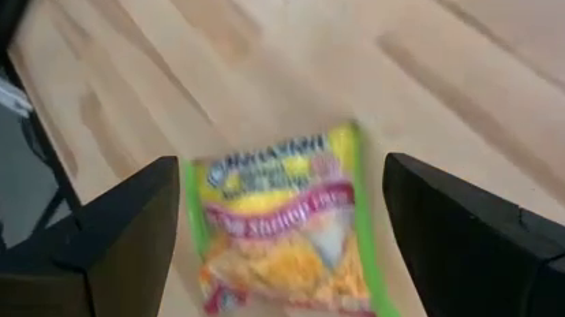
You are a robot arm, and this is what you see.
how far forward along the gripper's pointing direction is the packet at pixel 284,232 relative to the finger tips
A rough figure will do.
5in
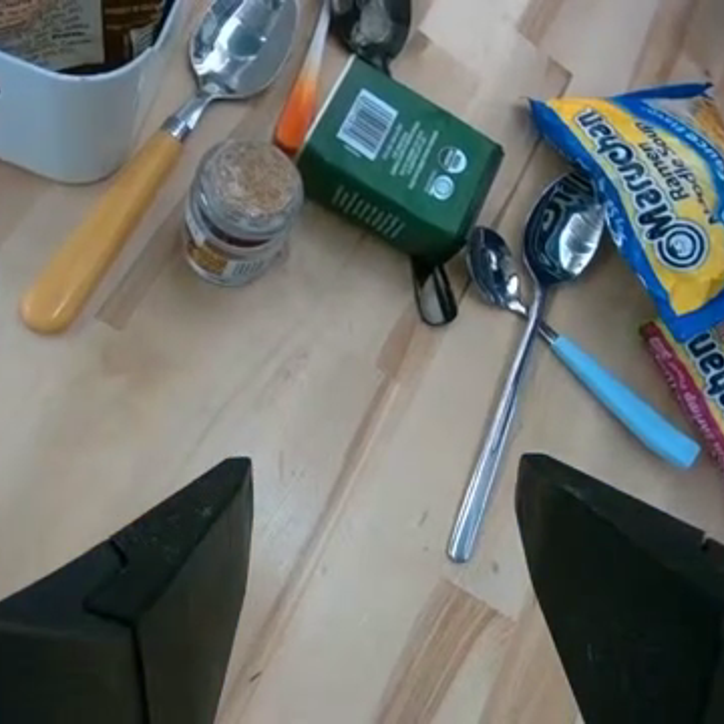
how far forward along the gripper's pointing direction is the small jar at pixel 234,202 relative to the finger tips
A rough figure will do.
5in
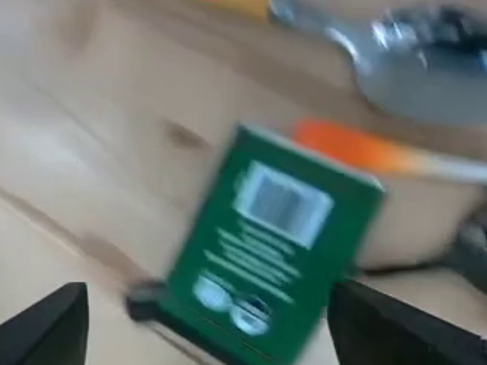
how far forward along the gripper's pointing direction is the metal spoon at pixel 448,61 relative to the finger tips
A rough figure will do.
3in
